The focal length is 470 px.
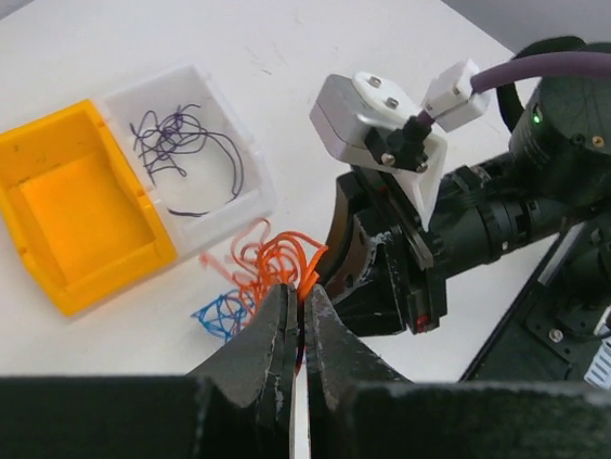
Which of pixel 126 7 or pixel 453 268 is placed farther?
pixel 126 7

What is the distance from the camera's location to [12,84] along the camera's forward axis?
1.849 feet

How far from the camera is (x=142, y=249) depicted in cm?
45.9

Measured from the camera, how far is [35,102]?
557 millimetres

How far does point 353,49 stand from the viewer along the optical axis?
0.643 metres

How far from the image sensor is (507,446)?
3.0 centimetres

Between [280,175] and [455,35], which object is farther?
[455,35]

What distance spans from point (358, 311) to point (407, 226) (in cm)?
7.9

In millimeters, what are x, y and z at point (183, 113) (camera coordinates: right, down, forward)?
(-144, -136, 547)

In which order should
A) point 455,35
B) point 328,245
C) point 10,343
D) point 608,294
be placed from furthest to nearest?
1. point 455,35
2. point 608,294
3. point 10,343
4. point 328,245

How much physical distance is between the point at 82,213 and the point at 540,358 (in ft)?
1.743

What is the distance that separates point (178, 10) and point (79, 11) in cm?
12.8

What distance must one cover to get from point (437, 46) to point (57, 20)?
514 mm

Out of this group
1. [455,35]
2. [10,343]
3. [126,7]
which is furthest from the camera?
[455,35]

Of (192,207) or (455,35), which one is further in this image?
(455,35)

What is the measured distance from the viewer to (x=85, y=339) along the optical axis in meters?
0.464

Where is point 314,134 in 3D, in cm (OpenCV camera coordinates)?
(1.0, -11.9, 58.5)

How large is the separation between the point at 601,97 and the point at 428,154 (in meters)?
0.076

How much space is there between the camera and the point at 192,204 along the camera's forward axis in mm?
528

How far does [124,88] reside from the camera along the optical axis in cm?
48.7

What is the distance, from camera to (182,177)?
1.764 ft

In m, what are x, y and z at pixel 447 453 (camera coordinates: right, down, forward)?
(0.009, 0.014, 0.029)

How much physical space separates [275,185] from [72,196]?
0.227 metres
